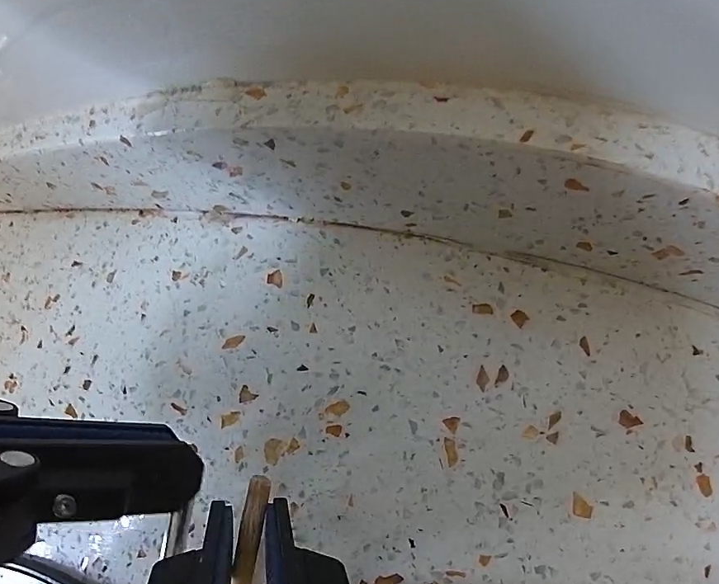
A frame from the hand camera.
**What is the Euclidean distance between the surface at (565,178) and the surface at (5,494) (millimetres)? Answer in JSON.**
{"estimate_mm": 124}

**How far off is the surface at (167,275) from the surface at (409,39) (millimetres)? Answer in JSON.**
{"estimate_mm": 113}

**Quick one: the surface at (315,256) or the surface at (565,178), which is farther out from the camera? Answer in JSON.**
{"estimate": "surface at (315,256)"}

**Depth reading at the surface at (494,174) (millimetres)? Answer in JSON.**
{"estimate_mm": 108}

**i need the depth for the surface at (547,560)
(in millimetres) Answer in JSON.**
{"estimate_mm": 105}

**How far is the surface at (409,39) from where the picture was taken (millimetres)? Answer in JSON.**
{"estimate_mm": 96}

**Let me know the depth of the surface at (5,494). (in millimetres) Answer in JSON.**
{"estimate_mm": 66}

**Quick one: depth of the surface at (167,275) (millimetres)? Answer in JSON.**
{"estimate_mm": 165}

